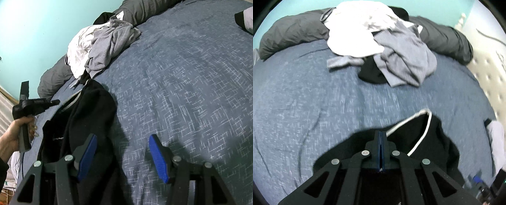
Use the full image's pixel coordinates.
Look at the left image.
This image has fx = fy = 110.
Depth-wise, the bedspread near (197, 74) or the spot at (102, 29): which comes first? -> The bedspread near (197, 74).
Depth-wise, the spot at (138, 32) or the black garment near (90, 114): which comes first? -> The black garment near (90, 114).
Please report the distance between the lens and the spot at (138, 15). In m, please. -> 0.56 metres.
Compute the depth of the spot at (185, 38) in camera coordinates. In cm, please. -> 25 centimetres.
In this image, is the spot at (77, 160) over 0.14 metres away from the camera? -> No.
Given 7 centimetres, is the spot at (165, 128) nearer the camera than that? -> No.
